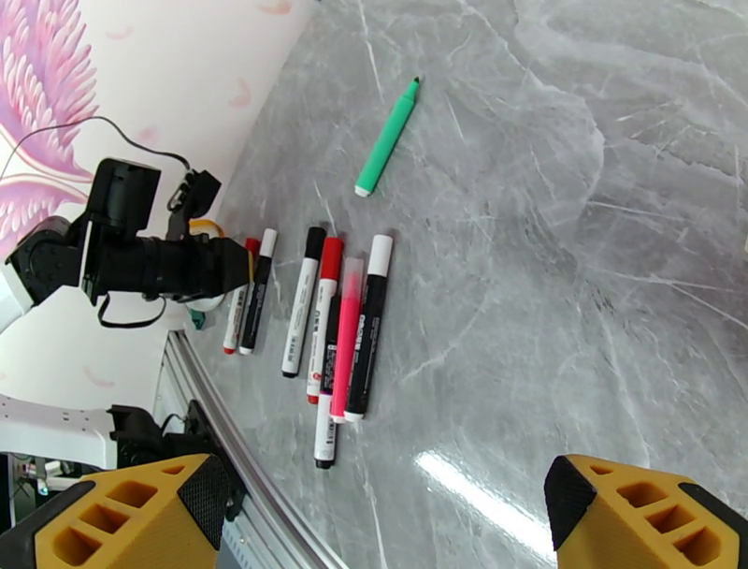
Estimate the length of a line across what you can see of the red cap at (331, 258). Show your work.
Physical size ≈ 3.7 cm
Edge pixels: (328, 278), (335, 237)
Size in the image = √((335 - 328)² + (278 - 237)²) = 42 px
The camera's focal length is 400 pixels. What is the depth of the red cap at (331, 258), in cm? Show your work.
Distance from the camera = focal length × physical size / size in the image = 400 × 3.7 / 42 = 35.2 cm
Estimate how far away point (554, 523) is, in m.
0.083
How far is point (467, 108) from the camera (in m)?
0.288
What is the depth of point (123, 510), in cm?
5.5
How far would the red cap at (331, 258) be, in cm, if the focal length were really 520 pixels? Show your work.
Distance from the camera = focal length × physical size / size in the image = 520 × 3.7 / 42 = 45.8 cm
